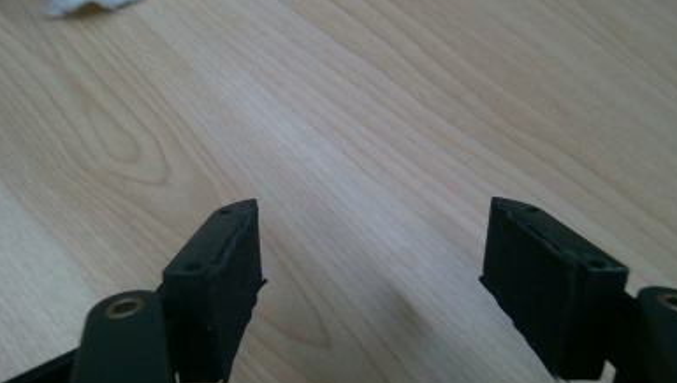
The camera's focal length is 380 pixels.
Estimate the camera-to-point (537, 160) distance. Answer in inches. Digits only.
6
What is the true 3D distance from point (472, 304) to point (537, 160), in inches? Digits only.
3
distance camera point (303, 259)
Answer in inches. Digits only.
5
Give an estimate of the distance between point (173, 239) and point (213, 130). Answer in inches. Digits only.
2
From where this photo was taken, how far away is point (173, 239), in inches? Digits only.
5
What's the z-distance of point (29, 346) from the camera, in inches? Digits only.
4
